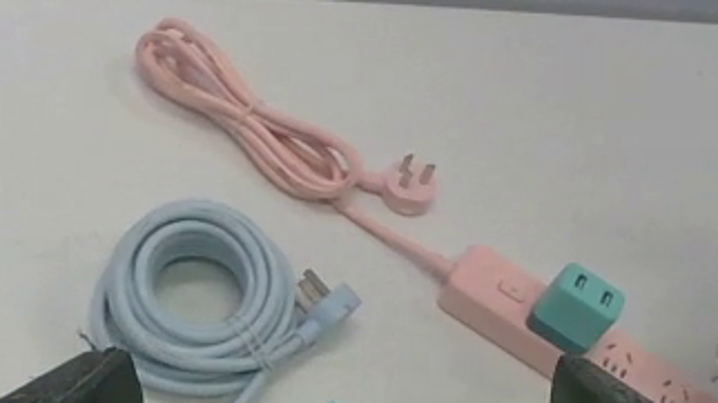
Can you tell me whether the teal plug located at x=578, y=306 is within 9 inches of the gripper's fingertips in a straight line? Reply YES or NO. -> NO
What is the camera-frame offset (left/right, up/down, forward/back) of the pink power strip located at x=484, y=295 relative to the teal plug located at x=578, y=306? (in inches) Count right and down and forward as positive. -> (-1.9, -0.2, 1.4)
